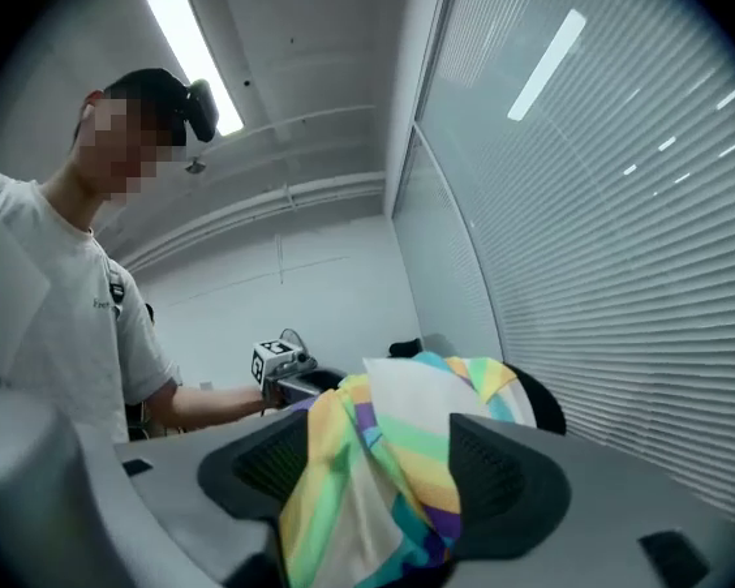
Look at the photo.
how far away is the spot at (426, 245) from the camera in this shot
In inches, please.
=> 51.6 inches
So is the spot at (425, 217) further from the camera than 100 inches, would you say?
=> no
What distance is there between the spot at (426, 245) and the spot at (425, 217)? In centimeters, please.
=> 19.4 centimeters
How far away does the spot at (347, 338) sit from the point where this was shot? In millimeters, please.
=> 1957 millimeters
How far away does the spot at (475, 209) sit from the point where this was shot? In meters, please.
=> 0.739 meters
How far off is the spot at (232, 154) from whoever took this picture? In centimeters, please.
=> 176.0 centimeters
